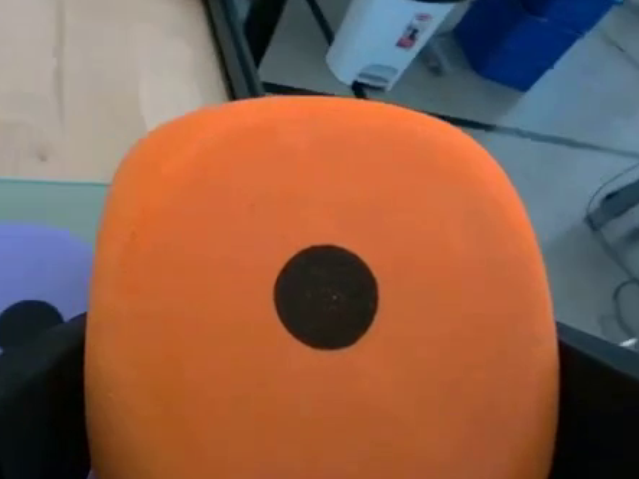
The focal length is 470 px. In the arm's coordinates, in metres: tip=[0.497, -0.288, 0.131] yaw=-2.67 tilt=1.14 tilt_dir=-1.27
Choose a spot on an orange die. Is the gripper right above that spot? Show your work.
Orange die: pixel (326, 295)
Where the gripper would land: (302, 321)
Offset right in the image ~ -0.014 m (measured parallel to the ground, though from here the point appears right of the landing spot)
Offset up in the image ~ -0.020 m (measured parallel to the ground, though from here the point appears above the landing spot)
Image right, in the arm's axes = (cos(yaw), sin(yaw)) = (cos(-2.67), sin(-2.67)) = (-0.891, -0.454)
Image up, in the arm's axes = (-sin(yaw), cos(yaw)) = (0.454, -0.891)
Move = offset right * image right + offset up * image up = -0.014 * (-0.891, -0.454) + (-0.020) * (0.454, -0.891) = (0.003, 0.024) m
New position = tip + move = (0.497, -0.288) + (0.003, 0.024) = (0.500, -0.264) m
Distance to move = sqrt(0.003**2 + 0.024**2) = 0.024 m
Lined up (within 0.02 m)? 0.024 >= 0.02, so no
